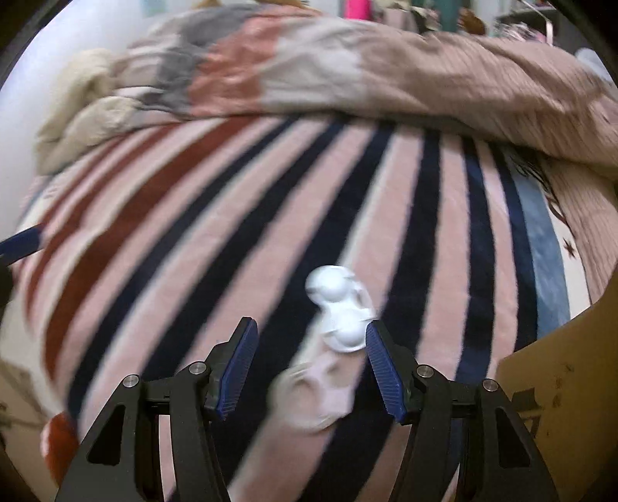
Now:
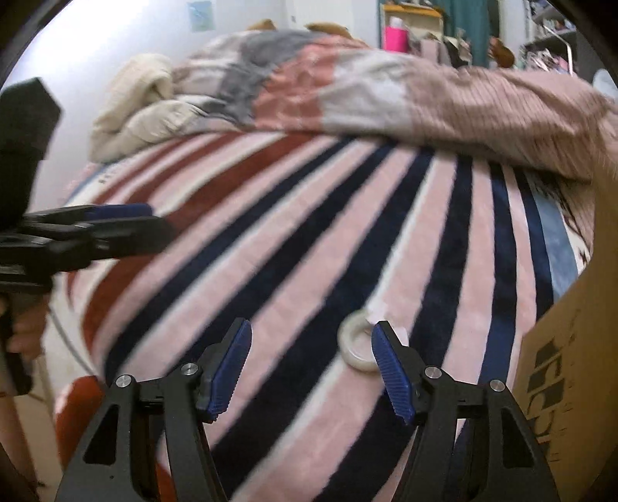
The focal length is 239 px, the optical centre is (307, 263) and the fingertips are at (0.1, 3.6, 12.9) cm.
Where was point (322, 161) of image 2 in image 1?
[262, 147]
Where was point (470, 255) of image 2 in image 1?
[438, 257]
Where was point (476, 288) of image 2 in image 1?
[445, 301]
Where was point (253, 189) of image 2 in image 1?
[184, 191]
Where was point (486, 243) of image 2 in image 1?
[458, 240]
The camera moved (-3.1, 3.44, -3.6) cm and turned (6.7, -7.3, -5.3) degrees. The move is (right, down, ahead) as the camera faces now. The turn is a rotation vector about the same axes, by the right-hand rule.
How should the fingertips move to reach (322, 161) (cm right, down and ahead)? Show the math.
In image 1: (262, 147)
Lens distortion: too large to triangulate
Depth by eye ≈ 32.3 cm
Right of the camera ≈ 2.1 cm
Down from the camera ≈ -14.8 cm
From the fingertips = (right, down, depth) - fingertips = (2.1, -14.8, 32.3) - (0.1, 3.6, 12.9) = (2.0, -18.4, 19.4) cm
Between the fingers? no
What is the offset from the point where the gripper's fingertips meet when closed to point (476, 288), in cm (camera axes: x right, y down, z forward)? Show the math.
In image 1: (445, 301)
Lens distortion: large, but it mostly cancels out here
Without the rotation = (445, 301) rotated by (-6.7, 7.3, 5.3) degrees = (488, 351)
Parallax in y = 351 - 288 = 63 px
Pixels from centre = 351 - 263 = 88 px
Depth = (focal length × move down - pixels from centre × move ahead) / parallax = (239 × 3.44 - 88 × (-3.6)) / 63 = (822.16 - (-316.8)) / 63 = 1138.96 / 63 = 18.1 cm
Right of the camera ≈ 15.7 cm
Down from the camera ≈ 2.3 cm
From the fingertips = (right, down, depth) - fingertips = (15.7, 2.3, 18.1) - (0.1, 3.6, 12.9) = (15.6, -1.3, 5.2) cm
Between the fingers? no
